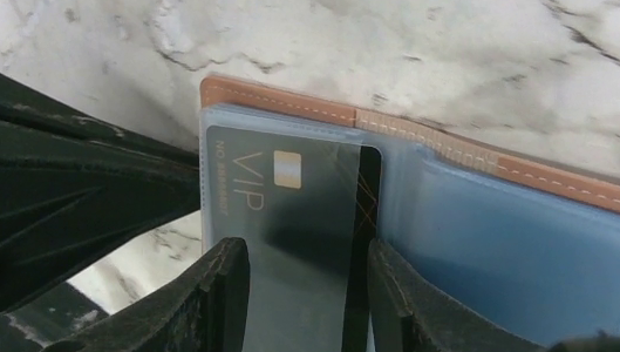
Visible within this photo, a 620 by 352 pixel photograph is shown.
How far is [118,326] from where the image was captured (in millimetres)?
84

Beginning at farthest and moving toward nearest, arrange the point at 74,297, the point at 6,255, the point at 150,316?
the point at 74,297, the point at 6,255, the point at 150,316

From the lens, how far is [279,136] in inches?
5.83

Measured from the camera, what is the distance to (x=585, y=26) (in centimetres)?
10.6

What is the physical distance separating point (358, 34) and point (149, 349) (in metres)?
0.097

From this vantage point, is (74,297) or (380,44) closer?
(380,44)

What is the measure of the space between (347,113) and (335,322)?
0.066 meters

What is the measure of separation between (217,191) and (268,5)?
0.195 ft

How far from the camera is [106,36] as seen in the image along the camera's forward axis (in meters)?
0.194

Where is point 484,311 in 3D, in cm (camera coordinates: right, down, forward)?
(4.6, 3.6, 13.2)

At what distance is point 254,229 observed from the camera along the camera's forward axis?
0.162 meters

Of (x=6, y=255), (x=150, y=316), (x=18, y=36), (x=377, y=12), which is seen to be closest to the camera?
(x=150, y=316)

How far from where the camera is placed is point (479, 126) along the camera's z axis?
0.412 ft

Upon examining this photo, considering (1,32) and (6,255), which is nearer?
(6,255)

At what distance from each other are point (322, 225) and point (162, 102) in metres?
0.080

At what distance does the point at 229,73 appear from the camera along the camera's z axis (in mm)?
166

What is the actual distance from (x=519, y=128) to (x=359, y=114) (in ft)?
0.142

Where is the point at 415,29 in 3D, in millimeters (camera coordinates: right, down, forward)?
(27, -37, 127)

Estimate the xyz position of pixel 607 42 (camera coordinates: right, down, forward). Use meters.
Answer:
(0.063, -0.028, 0.105)

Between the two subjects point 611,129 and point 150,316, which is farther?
point 611,129

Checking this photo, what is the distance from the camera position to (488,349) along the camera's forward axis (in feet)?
0.230

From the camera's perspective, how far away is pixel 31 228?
14.7cm

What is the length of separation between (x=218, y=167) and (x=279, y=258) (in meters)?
0.035
